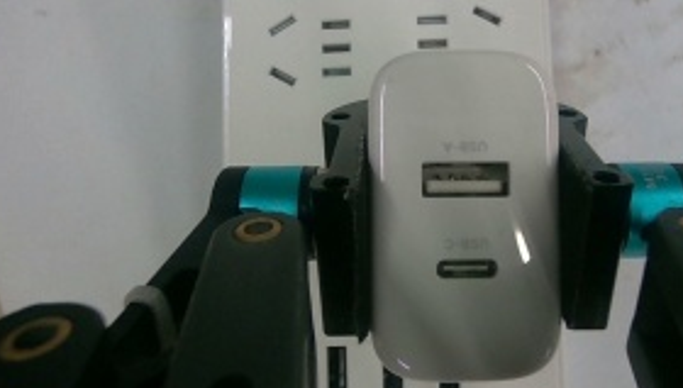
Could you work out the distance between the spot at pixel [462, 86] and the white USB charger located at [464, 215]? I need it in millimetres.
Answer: 23 mm.
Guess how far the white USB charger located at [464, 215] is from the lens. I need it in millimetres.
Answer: 91 mm.
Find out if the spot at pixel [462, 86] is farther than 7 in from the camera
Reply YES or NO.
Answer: NO.
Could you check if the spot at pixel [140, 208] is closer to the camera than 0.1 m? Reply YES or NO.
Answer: NO.
